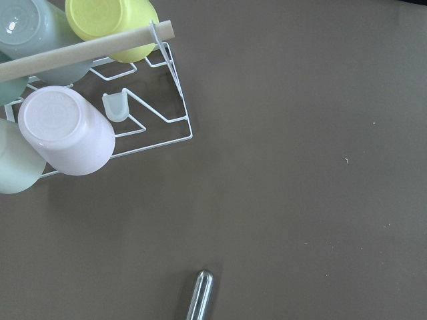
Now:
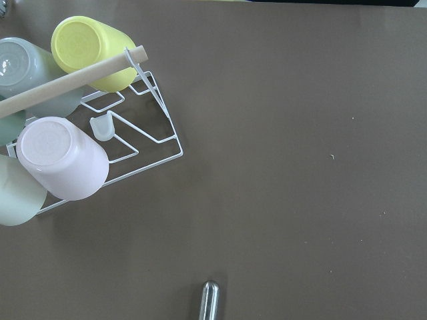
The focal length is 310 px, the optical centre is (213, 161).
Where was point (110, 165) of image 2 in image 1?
[116, 139]
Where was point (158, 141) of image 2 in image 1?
[168, 120]
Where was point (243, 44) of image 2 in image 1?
[271, 26]
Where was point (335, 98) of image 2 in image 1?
[359, 98]
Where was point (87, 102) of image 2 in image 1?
[95, 67]
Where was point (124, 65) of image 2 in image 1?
[147, 40]
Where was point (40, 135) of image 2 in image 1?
[46, 106]
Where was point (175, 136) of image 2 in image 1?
[186, 117]
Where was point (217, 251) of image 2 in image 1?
[215, 241]
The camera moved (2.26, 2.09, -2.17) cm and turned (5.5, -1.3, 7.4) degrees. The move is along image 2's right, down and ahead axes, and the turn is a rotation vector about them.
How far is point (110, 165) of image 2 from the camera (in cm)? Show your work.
Match in image 1: (116, 139)
Lens distortion: small
Without the rotation = (116, 139) rotated by (-5.5, 1.3, -7.4) degrees = (124, 181)
Parallax in y = 181 - 165 = 16 px
Pixels from centre = 181 - 161 = 20 px
Depth = (focal length × move down - pixels from centre × move ahead) / parallax = (310 × 2.09 - 20 × (-2.17)) / 16 = (647.9 - (-43.4)) / 16 = 691.3 / 16 = 43.2 cm
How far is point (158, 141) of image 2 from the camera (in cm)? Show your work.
Match in image 1: (168, 120)
Lens distortion: small
Without the rotation = (168, 120) rotated by (-5.5, 1.3, -7.4) degrees = (172, 156)
Parallax in y = 156 - 141 = 15 px
Pixels from centre = 156 - 161 = -5 px
Depth = (focal length × move down - pixels from centre × move ahead) / parallax = (310 × 2.09 - (-5) × (-2.17)) / 15 = (647.9 - 10.85) / 15 = 637.05 / 15 = 42.5 cm
